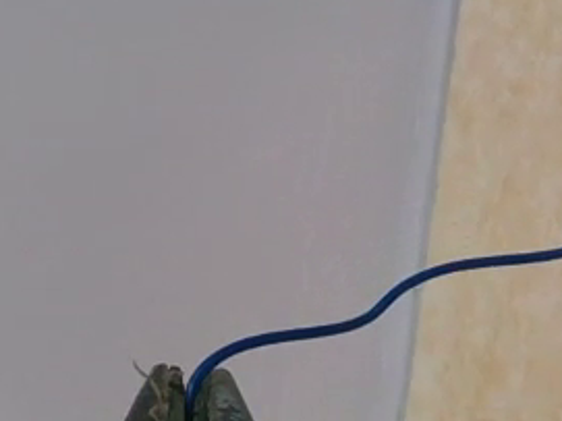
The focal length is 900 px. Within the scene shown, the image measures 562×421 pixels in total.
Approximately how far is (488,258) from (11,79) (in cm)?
36.9

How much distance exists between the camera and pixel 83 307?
2.089 feet

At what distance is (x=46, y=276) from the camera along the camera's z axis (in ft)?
2.054

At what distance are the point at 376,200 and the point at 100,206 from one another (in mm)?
243

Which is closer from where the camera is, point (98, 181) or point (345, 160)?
point (98, 181)

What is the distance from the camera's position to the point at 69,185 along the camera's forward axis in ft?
2.109

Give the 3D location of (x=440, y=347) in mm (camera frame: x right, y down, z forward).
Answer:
(123, 107, 707)

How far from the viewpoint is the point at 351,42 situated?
0.780 meters

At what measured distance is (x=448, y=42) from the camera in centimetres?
80.0

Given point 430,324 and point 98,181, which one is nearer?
point 98,181

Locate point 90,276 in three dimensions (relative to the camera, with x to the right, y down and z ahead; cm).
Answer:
(-14.0, 4.9, 64.2)

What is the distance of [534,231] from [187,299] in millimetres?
256

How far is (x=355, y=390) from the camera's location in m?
0.740

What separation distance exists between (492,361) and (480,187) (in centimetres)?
14.1

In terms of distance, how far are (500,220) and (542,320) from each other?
92mm

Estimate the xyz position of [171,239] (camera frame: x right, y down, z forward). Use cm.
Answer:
(-8.4, 2.3, 67.7)

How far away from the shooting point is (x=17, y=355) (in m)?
0.609

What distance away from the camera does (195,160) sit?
694 mm

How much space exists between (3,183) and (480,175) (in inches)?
14.34

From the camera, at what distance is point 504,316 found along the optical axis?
0.657m
